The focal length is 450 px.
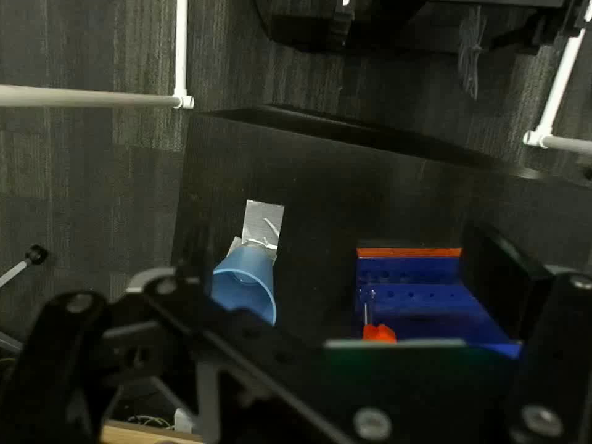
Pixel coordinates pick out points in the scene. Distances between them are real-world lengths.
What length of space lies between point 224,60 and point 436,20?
0.678 m

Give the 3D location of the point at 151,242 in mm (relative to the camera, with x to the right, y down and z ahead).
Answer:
(-552, 79, 1691)

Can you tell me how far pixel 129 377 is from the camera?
0.106 meters

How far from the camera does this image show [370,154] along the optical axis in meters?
0.624

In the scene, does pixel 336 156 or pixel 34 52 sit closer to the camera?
pixel 336 156

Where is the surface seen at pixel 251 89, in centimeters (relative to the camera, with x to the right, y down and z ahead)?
(-15.4, -45.0, 153.4)

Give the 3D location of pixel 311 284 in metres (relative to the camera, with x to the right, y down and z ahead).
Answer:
(0.022, 0.091, 0.661)

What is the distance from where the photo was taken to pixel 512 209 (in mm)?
647

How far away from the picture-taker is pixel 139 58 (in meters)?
1.505

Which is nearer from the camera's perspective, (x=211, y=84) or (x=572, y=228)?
(x=572, y=228)

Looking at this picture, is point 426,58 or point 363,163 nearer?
point 363,163

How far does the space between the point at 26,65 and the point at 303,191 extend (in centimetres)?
141.9

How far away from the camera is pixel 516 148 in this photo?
151.3 cm

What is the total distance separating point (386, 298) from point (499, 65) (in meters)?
1.169

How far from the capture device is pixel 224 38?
1.505 metres

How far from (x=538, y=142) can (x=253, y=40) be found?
0.963 metres

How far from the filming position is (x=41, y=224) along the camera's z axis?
170.6 cm

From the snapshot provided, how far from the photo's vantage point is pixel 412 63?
1.483 metres

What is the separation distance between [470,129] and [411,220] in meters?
0.999

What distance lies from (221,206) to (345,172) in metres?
0.179

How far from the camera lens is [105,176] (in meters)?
1.644
